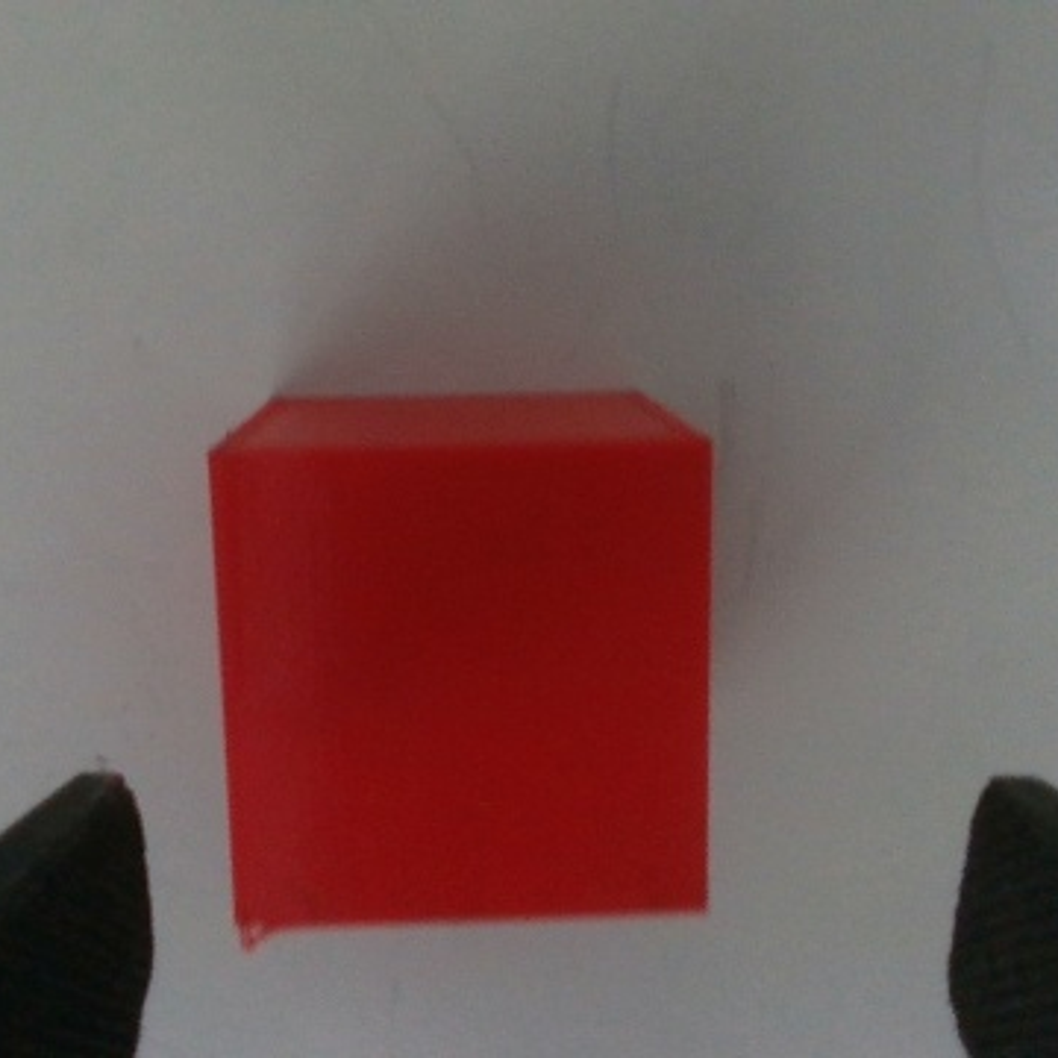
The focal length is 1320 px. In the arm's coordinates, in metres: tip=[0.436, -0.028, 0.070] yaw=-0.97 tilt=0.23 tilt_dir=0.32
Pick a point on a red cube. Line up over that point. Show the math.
Red cube: at (465, 674)
Going straight down, the gripper lands at: (528, 847)
Gap right in the picture ≈ -0.006 m
Gap up in the picture ≈ 0.018 m
Picture right, in the arm's axes = (cos(yaw), sin(yaw)) = (cos(-0.97), sin(-0.97)) = (0.565, -0.825)
Picture up, in the arm's axes = (-sin(yaw), cos(yaw)) = (0.825, 0.565)
Move = gap right × picture right + gap up × picture up = -0.006 × (0.565, -0.825) + 0.018 × (0.825, 0.565) = (0.011, 0.015) m
Target = tip + move = (0.436, -0.028) + (0.011, 0.015) = (0.447, -0.013) m
Distance to move = √(0.011² + 0.015²) = 0.019 m
Already lined up (within 0.02 m)? 0.019 < 0.02, so yes
